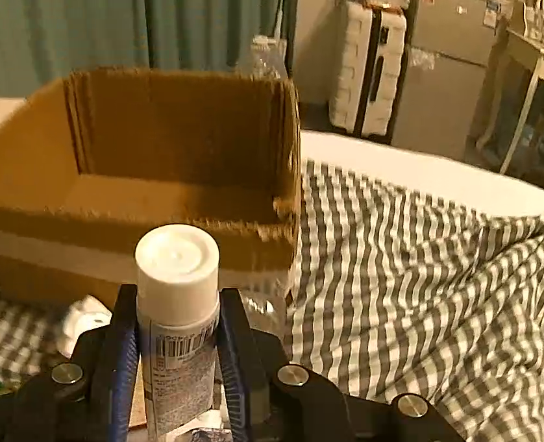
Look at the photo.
- closer one? the spot at column 110, row 362 / the spot at column 31, row 171
= spot at column 110, row 362
- how far apart the spot at column 346, row 284 and the spot at column 313, row 93
Give it in centimetres. Just the number.
= 190.9
- does the spot at column 346, row 284 sit further than 20 cm away from the lens
Yes or no?
= yes
- Give me the depth of the spot at column 418, row 376. Give it in centimetres. Just the number.
= 29.4
- Along the viewing direction, how far away is the spot at column 313, row 93, in centimetres? Just the number.
= 213.1
- I need to know: is the spot at column 414, row 65 nearer the camera than the spot at column 259, row 208 is? Yes or no?
= no
- Taking depth into account, what's the distance between the spot at column 31, row 171 and the spot at column 414, row 65, in centimetres? Just the number.
= 160.5
